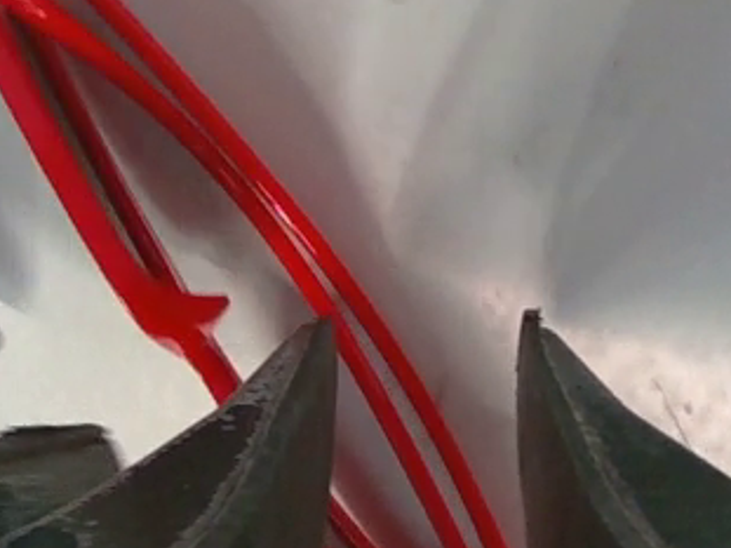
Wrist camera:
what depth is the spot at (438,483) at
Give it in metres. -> about 0.173 metres
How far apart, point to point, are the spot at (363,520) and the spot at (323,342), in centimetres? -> about 6.1 centimetres
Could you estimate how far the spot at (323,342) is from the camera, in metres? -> about 0.136 metres
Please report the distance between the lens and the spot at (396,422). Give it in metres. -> about 0.172 metres
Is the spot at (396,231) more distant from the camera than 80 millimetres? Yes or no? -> yes
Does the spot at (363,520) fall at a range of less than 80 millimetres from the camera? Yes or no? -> no
